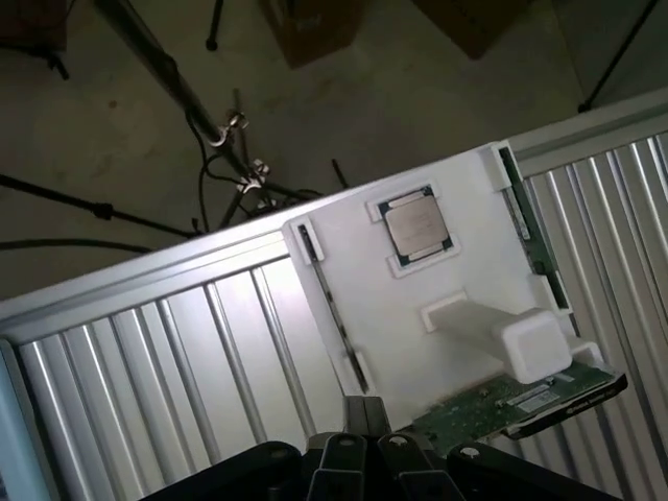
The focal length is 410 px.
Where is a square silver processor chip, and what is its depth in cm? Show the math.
Pixel: (413, 218)
Opposite edges: (405, 196), (427, 255)
Span in the image = √((427 - 405)² + (255 - 196)²) = 63 px
Real span ≈ 4.9 cm
Depth = focal length · real span / span in the image = 410 · 4.9 / 63 = 31.9 cm
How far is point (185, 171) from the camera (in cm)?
114.8
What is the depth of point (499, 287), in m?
0.334
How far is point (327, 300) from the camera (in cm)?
30.3
